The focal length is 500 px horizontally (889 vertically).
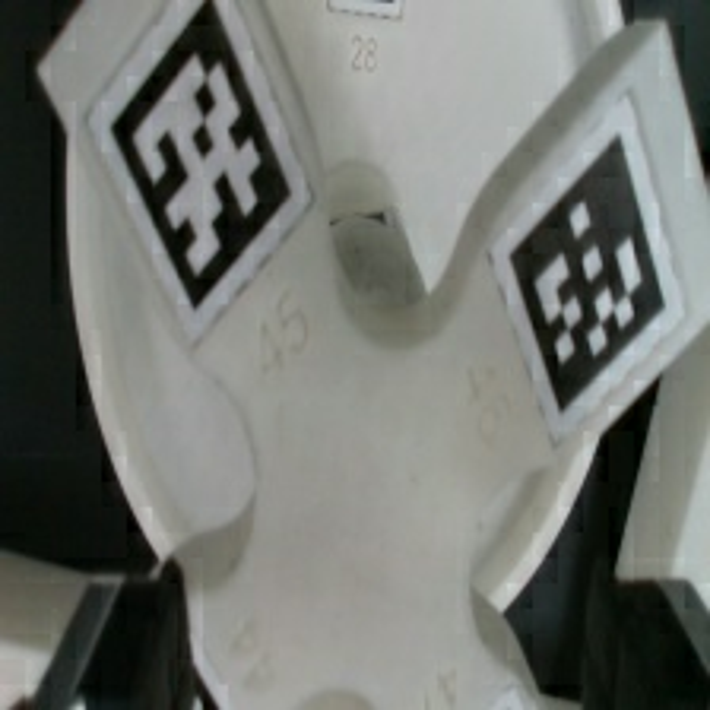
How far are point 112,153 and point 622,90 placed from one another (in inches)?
3.07

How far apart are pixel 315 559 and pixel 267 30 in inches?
2.03

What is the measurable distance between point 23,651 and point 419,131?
0.616 feet

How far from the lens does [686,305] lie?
0.084 m

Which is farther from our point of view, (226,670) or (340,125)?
(340,125)

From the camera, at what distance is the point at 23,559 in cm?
21.3

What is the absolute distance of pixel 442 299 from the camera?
88 millimetres

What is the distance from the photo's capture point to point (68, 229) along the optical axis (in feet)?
0.616

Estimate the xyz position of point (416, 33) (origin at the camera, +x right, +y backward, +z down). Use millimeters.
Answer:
(20, -176, -62)

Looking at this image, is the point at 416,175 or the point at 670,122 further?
the point at 416,175

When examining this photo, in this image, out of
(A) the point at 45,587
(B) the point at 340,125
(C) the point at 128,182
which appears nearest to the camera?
(C) the point at 128,182

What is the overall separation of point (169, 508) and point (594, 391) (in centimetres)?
17.6

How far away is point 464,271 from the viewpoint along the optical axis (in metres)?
0.085

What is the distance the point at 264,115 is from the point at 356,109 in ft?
0.362

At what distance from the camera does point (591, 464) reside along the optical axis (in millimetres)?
213

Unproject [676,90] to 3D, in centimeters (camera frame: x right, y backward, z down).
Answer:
(4.9, -7.8, -2.3)

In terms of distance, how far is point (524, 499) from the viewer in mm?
214

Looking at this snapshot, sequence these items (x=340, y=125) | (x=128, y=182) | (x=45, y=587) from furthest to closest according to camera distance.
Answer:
1. (x=45, y=587)
2. (x=340, y=125)
3. (x=128, y=182)

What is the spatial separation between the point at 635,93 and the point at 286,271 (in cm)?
5.6

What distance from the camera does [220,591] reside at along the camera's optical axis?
92 mm

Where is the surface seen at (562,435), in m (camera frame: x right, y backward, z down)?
(0.036, -0.088, 0.009)

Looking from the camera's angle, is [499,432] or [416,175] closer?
[499,432]

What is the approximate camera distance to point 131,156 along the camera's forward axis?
76 millimetres
